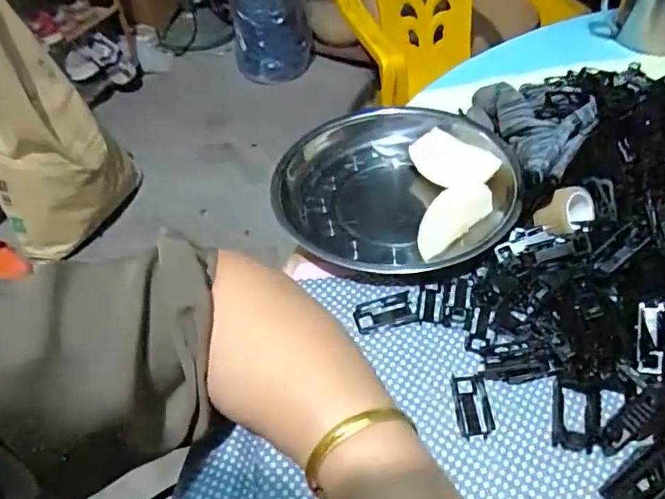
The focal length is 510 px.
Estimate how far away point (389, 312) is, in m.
0.338
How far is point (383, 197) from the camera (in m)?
0.376
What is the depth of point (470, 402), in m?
0.300
